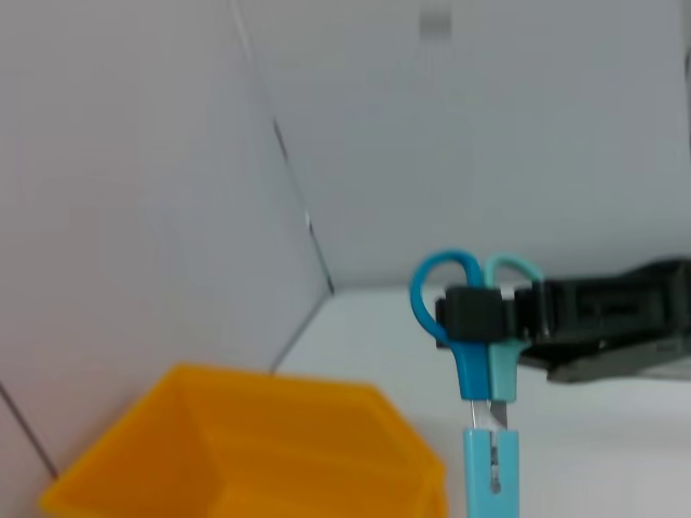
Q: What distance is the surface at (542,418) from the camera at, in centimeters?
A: Approximately 54 centimeters
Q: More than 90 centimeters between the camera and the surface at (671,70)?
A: Nope
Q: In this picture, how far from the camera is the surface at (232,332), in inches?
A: Approximately 26 inches
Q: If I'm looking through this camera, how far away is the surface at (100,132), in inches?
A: Approximately 21 inches
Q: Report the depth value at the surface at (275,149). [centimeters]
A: Approximately 75 centimeters
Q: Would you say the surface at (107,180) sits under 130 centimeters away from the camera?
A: Yep
